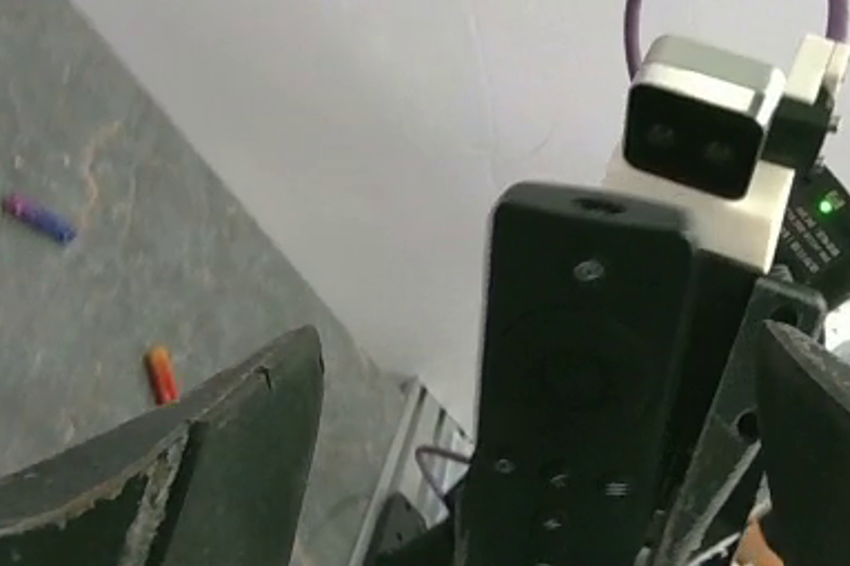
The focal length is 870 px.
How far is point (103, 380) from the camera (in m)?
0.473
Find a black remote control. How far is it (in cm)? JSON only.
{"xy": [591, 265], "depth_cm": 15.4}
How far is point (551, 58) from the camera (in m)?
0.795
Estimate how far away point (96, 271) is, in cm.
52.8
